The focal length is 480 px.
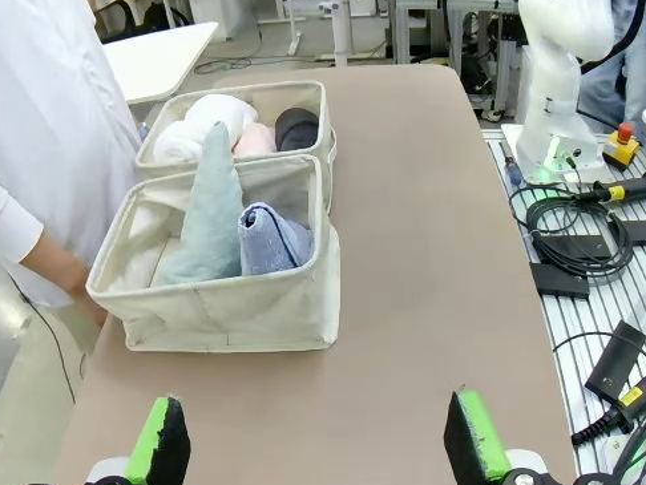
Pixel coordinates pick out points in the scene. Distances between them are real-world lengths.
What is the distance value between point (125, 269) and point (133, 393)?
0.596 ft

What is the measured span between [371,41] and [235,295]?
359.7 centimetres

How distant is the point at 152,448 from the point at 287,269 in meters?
0.394

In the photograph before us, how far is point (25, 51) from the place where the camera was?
1.865ft

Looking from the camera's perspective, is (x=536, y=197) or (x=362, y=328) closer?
(x=362, y=328)

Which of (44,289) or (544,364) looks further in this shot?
(44,289)

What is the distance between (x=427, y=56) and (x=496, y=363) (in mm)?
2748

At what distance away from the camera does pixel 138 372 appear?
563mm

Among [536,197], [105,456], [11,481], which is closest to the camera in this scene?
[105,456]

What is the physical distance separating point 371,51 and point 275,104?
2.973m

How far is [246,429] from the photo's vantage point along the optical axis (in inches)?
19.74

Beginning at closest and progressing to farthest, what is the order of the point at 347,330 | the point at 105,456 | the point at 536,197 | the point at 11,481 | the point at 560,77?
the point at 105,456
the point at 347,330
the point at 560,77
the point at 536,197
the point at 11,481

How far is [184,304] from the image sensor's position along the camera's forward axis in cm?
51.2

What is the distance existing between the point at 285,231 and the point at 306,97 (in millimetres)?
394

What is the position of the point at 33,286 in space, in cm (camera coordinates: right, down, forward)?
(-51.1, 7.1, 74.3)

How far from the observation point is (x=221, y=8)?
376.0 centimetres

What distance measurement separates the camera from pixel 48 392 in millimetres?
1566

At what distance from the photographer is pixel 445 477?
44.3 cm

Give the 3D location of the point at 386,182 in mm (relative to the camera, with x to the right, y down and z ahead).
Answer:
(105, -100, 791)

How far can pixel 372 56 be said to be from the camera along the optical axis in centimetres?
342.3

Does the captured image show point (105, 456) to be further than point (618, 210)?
No

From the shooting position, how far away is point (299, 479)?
45.7cm

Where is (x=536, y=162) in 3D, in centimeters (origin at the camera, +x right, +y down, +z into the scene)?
(48.0, -18.5, 100.4)
